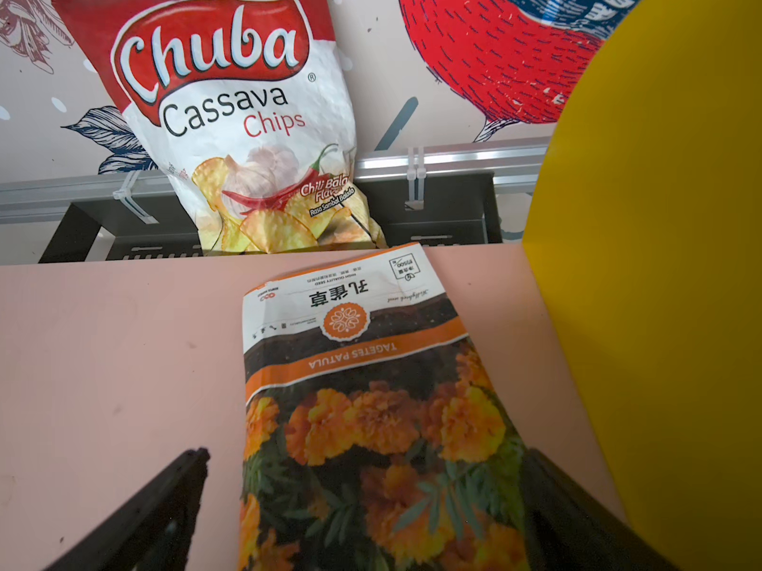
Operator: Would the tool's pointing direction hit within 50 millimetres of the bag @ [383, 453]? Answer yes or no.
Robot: yes
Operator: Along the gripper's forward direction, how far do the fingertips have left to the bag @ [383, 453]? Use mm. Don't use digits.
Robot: eighteen millimetres
